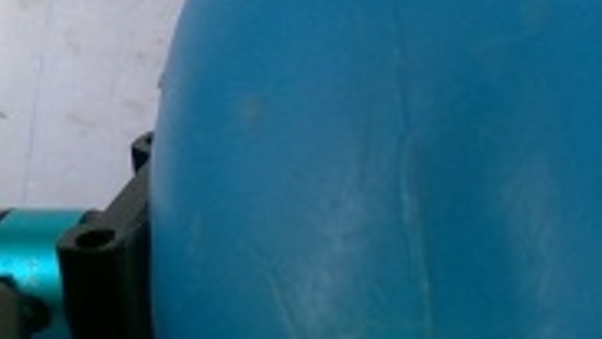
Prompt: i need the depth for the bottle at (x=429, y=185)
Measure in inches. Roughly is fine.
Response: 3

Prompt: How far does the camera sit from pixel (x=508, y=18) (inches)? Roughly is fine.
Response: 3

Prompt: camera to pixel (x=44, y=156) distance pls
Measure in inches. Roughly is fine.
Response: 9

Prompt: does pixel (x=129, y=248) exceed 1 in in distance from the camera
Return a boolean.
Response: True

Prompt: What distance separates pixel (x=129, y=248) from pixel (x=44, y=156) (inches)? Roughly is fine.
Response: 7

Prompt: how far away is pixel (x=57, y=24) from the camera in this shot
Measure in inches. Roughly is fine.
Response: 9

